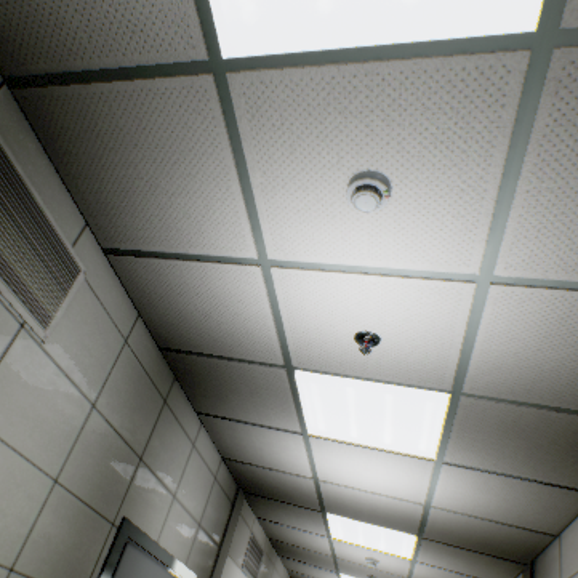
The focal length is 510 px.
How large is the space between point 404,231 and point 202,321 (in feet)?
4.73

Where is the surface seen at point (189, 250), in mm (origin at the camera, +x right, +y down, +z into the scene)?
(-539, -192, 2701)

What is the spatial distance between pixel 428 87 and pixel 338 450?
3.10 m

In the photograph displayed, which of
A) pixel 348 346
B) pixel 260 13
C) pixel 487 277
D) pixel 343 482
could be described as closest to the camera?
pixel 260 13

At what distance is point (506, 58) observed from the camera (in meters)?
1.70

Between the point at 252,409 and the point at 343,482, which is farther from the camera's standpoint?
the point at 343,482

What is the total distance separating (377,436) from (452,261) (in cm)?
189

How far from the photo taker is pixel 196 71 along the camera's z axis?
1942mm

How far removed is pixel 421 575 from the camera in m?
6.53

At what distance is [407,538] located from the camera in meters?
5.51

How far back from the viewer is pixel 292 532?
668 centimetres

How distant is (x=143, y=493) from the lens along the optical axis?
360 cm

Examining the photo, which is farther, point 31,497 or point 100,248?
point 100,248

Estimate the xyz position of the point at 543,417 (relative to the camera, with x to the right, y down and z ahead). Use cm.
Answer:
(141, 75, 309)

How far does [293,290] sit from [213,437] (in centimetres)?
255

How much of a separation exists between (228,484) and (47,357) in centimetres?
350

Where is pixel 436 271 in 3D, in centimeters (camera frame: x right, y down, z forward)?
(63, -6, 242)

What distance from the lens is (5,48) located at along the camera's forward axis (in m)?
2.02

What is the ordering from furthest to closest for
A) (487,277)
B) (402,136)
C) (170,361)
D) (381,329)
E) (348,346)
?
(170,361) → (348,346) → (381,329) → (487,277) → (402,136)

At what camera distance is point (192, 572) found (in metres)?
4.61

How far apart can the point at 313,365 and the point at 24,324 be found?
1.75 meters

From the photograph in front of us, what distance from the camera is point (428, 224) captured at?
2.23 metres

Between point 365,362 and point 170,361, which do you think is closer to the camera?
point 365,362
